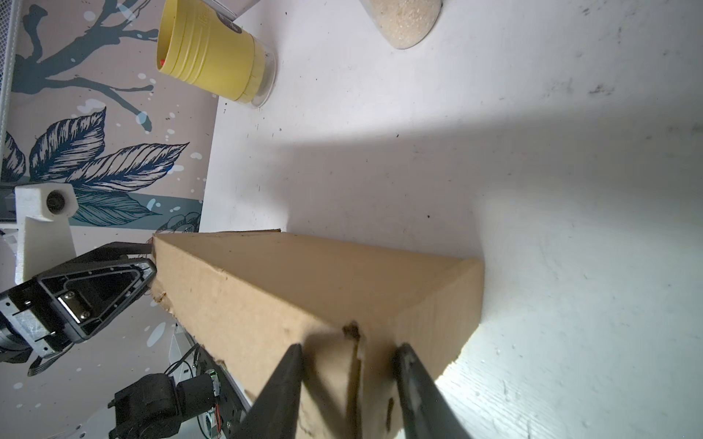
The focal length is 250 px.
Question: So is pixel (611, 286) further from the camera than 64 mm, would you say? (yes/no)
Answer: yes

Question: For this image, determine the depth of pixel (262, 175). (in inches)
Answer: 17.9 in

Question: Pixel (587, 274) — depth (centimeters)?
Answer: 16.2 cm

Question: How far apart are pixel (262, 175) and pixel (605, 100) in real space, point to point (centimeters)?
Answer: 44.0 cm

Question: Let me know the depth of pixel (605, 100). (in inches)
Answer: 6.4 in

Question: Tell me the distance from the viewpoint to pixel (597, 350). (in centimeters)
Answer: 15.7 cm

